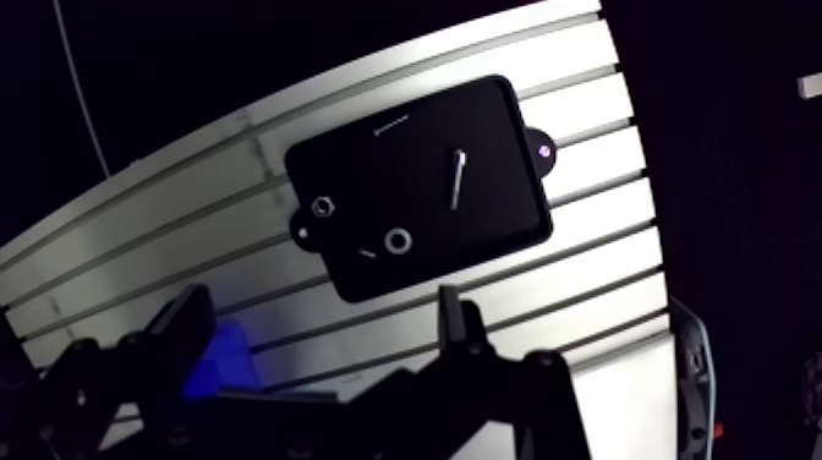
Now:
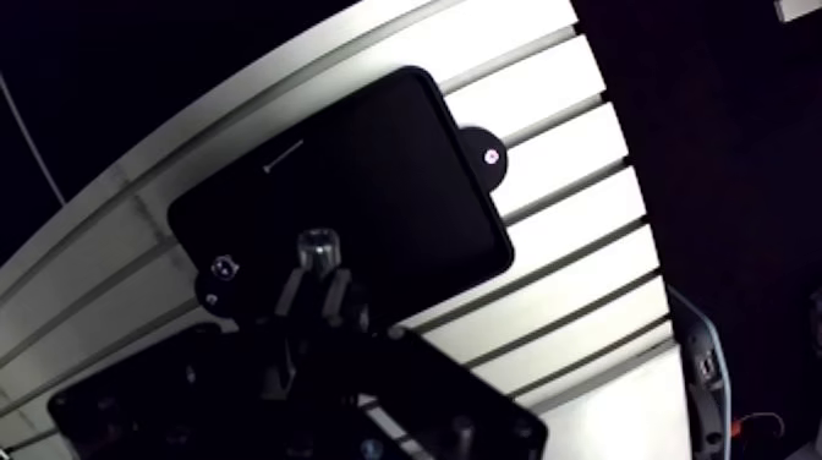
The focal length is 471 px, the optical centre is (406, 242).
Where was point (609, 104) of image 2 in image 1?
[635, 127]
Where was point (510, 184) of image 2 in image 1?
[556, 175]
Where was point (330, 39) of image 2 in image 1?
[439, 46]
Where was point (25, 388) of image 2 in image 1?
[82, 305]
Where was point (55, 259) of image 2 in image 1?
[160, 182]
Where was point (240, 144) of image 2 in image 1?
[355, 112]
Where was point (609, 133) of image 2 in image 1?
[632, 149]
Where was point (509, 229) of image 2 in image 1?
[551, 210]
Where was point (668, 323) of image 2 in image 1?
[666, 316]
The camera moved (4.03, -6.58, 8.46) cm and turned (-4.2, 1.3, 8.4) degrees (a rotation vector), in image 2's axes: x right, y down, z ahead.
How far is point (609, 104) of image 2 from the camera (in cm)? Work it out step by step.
Match in image 1: (635, 127)
Lens distortion: too large to triangulate
Estimated depth ≈ 29.0 cm
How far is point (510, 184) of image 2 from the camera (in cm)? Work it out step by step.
Match in image 1: (556, 175)
Lens distortion: small
Without the rotation = (556, 175) rotated by (4.2, -1.3, -8.4) degrees = (532, 119)
Shift in y = 119 − 184 = -65 px
Pixels from centre = 119 − 242 = -123 px
Depth = (focal length × move down − pixels from centre × move ahead) ÷ shift = (471 × (-6.58) − (-123) × 8.46) ÷ (-65) = (-3099.18 − (-1040.58)) ÷ (-65) = -2058.6 ÷ (-65) = 31.7 cm
